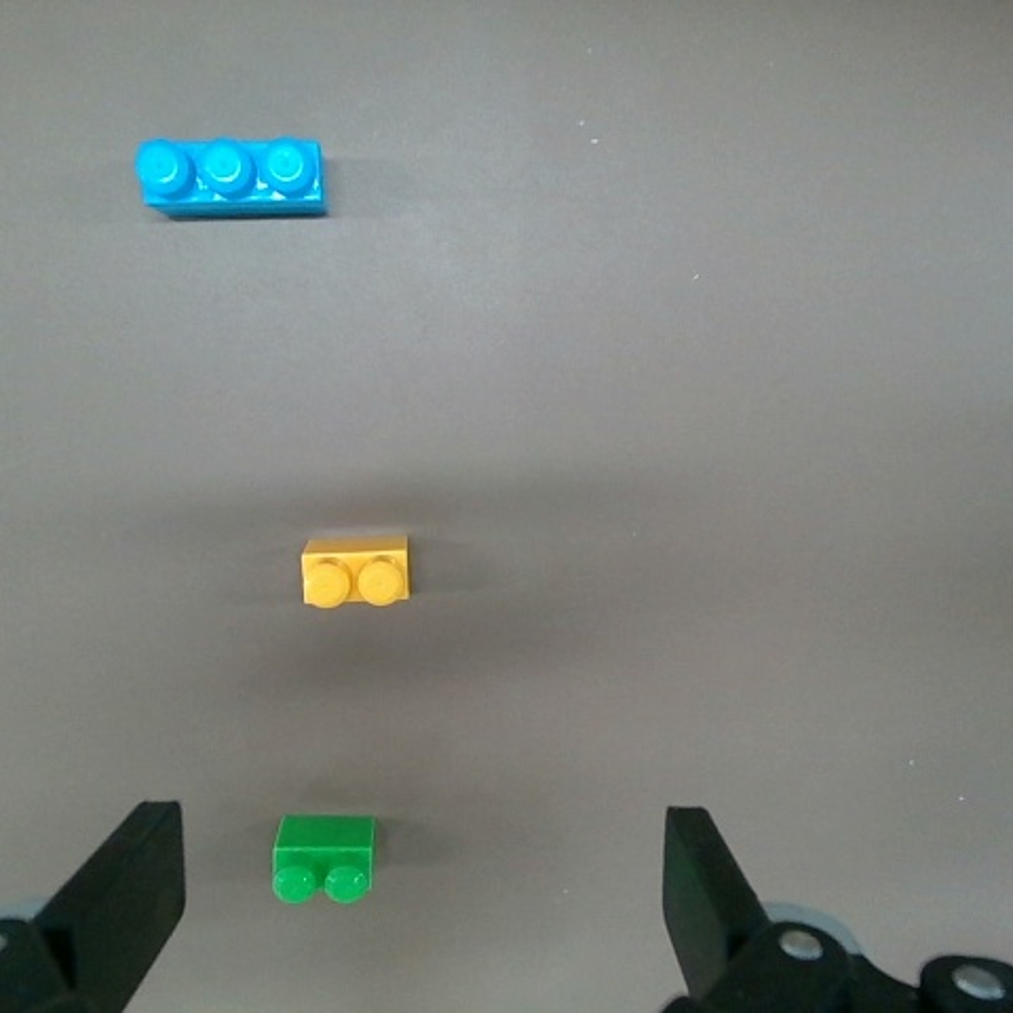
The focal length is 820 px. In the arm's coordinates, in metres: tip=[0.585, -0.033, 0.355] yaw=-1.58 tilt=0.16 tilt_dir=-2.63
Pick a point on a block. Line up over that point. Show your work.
Block: at (226, 178)
Spot straight below the gripper: (416, 485)
Offset right in the picture ≈ -0.094 m
Offset up in the picture ≈ 0.176 m
Picture right, in the arm's axes = (cos(yaw), sin(yaw)) = (cos(-1.58), sin(-1.58)) = (-0.009, -1.000)
Picture up, in the arm's axes = (-sin(yaw), cos(yaw)) = (1.000, -0.009)
Move = offset right * picture right + offset up * picture up = -0.094 * (-0.009, -1.000) + 0.176 * (1.000, -0.009) = (0.177, 0.092) m
Goal = tip + move = (0.585, -0.033) + (0.177, 0.092) = (0.762, 0.059) m
Distance to move = sqrt(0.177^2 + 0.092^2) = 0.199 m
Lined up before moving (within 0.02 m)? 0.199 >= 0.02, so no
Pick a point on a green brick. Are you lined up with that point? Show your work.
Green brick: at (326, 853)
Spot straight below the gripper: (416, 485)
Offset right in the picture ≈ -0.066 m
Offset up in the picture ≈ -0.230 m
Picture right, in the arm's axes = (cos(yaw), sin(yaw)) = (cos(-1.58), sin(-1.58)) = (-0.009, -1.000)
Picture up, in the arm's axes = (-sin(yaw), cos(yaw)) = (1.000, -0.009)
Move = offset right * picture right + offset up * picture up = -0.066 * (-0.009, -1.000) + (-0.230) * (1.000, -0.009) = (-0.229, 0.068) m
Goal = tip + move = (0.585, -0.033) + (-0.229, 0.068) = (0.356, 0.035) m
Distance to move = sqrt((-0.229)^2 + 0.068^2) = 0.239 m
Lined up (within 0.02 m)? 0.239 >= 0.02, so no
